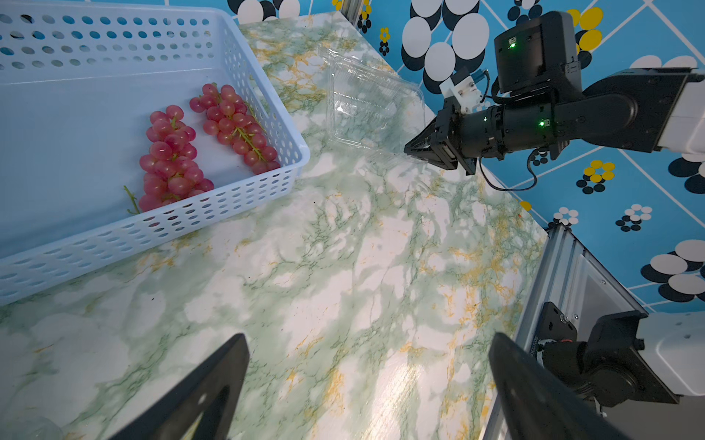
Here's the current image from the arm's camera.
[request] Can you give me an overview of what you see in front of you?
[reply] A light blue plastic basket holding two bunches of reddish grapes sits on a table with a green and white marbled surface, near a clear plastic container. Another robot arm reaches in from the right, and behind it is a blue covering with white lines and a pattern of black, white and yellow circles.
[request] I need the actual distance from the basket at [152, 232] to the table at [343, 266], not the on-screen one. [centimeters]
[reply] 21.2
[request] Who's closer to the camera, the table at [343, 266] or the basket at [152, 232]?
[reply] basket
[request] depth from camera for the spot at [615, 320]
[centimeters]
[reply] 32.7
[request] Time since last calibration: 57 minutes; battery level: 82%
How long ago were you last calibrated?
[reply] I was last calibrated 57 minutes ago.
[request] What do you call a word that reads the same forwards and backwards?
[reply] A word that reads the same in both directions is called a palindrome.
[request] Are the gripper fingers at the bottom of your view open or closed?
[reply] They are open.
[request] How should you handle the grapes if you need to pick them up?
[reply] Grip them gently, ideally by the stem, so the fruit isn't crushed or knocked loose.
[request] Of the two, the spot at [505, 386] and the spot at [268, 238], which is closest to the camera?
[reply] spot at [505, 386]
